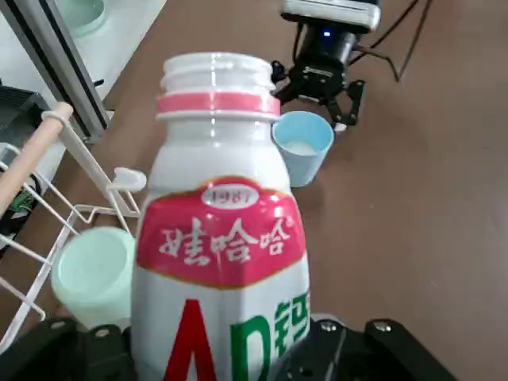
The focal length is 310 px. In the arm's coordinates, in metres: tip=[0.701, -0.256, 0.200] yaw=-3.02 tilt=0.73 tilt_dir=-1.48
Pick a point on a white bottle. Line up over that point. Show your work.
White bottle: pixel (221, 290)
Where the gripper would land: (239, 294)
Gap right in the picture ≈ -0.002 m
Gap up in the picture ≈ -0.022 m
Picture right, in the arm's axes = (cos(yaw), sin(yaw)) = (cos(-3.02), sin(-3.02)) = (-0.993, -0.121)
Picture up, in the arm's axes = (-sin(yaw), cos(yaw)) = (0.121, -0.993)
Move = gap right × picture right + gap up × picture up = -0.002 × (-0.993, -0.121) + (-0.022) × (0.121, -0.993) = (-0.001, 0.022) m
Goal = tip + move = (0.701, -0.256) + (-0.001, 0.022) = (0.700, -0.234) m
Length of the move = √((-0.001)² + 0.022²) = 0.022 m
Lined up to begin with (within 0.02 m)? 0.022 ≥ 0.02, so no
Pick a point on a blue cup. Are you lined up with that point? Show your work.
Blue cup: pixel (302, 134)
Where the gripper would land: (239, 294)
Gap right in the picture ≈ 0.075 m
Gap up in the picture ≈ 0.267 m
Picture right, in the arm's axes = (cos(yaw), sin(yaw)) = (cos(-3.02), sin(-3.02)) = (-0.993, -0.121)
Picture up, in the arm's axes = (-sin(yaw), cos(yaw)) = (0.121, -0.993)
Move = gap right × picture right + gap up × picture up = 0.075 × (-0.993, -0.121) + 0.267 × (0.121, -0.993) = (-0.042, -0.274) m
Goal = tip + move = (0.701, -0.256) + (-0.042, -0.274) = (0.659, -0.530) m
Length of the move = √((-0.042)² + (-0.274)²) = 0.277 m
Lined up (within 0.02 m)? 0.277 ≥ 0.02, so no
